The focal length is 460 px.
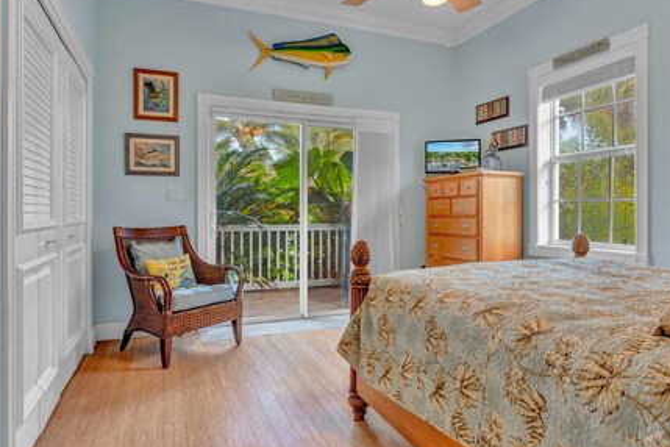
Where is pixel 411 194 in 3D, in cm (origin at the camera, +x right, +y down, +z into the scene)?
(80, -30, 469)

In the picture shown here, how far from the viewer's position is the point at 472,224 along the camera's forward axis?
375 cm

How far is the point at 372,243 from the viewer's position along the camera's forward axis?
4.55m

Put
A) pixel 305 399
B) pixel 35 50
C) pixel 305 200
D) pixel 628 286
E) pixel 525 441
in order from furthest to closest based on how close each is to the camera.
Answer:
pixel 305 200 → pixel 305 399 → pixel 35 50 → pixel 628 286 → pixel 525 441

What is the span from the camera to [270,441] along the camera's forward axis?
2062 millimetres

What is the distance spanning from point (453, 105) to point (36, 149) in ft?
12.6

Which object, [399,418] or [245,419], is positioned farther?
[245,419]

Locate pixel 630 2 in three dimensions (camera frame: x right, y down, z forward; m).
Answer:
(2.00, -1.49, 2.93)

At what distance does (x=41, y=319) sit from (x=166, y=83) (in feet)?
7.41

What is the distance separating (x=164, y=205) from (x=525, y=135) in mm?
3098

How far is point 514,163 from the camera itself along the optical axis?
3.99 metres

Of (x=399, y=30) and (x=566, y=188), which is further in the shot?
(x=399, y=30)

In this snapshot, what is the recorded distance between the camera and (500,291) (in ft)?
5.23

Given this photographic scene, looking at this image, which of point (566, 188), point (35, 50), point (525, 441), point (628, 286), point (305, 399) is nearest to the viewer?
point (525, 441)

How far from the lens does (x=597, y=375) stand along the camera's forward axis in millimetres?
994

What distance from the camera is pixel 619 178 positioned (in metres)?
3.15

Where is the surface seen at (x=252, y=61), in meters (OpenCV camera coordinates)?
(-0.72, -1.43, 4.06)

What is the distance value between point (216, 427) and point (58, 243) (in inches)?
50.0

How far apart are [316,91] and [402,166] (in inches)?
44.9

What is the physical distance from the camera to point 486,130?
437 cm

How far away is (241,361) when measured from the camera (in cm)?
314

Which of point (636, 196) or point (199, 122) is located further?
point (199, 122)

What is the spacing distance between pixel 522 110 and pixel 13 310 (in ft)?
12.4
